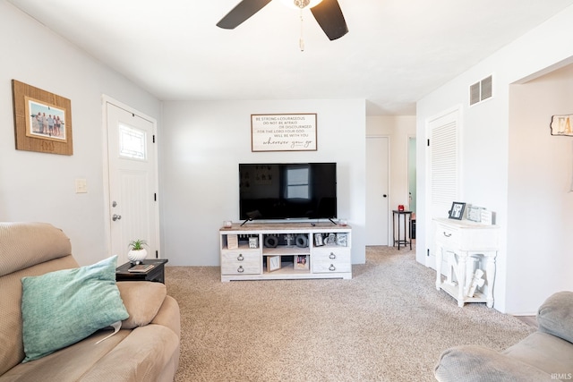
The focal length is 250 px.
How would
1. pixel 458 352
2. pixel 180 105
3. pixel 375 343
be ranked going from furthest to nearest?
pixel 180 105 > pixel 375 343 > pixel 458 352

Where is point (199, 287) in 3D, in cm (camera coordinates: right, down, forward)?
(-99, 110, 290)

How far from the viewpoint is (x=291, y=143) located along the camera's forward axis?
3.55 metres

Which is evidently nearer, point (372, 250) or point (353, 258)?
point (353, 258)

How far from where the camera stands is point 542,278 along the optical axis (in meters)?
2.17

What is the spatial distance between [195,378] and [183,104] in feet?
10.6

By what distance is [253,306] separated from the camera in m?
2.44

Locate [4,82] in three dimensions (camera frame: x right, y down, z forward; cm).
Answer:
(-177, -68, 159)

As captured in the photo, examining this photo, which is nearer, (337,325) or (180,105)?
(337,325)

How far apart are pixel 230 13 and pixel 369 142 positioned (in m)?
3.69

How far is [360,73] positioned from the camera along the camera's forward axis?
107 inches

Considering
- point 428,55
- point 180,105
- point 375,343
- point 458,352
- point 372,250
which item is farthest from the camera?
point 372,250

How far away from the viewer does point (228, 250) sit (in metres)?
3.07

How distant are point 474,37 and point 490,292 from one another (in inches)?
87.3

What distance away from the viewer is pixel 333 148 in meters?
3.57

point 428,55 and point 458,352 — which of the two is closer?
point 458,352

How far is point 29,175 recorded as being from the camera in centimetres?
173

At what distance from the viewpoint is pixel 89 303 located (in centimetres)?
119

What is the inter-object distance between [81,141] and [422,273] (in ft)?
12.9

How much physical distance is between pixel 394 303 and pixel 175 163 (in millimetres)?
3193

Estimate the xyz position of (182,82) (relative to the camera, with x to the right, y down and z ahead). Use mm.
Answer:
(-1198, -1245, 2926)

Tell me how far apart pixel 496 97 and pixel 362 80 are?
126 centimetres

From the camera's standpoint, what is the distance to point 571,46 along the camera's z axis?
1.71 metres
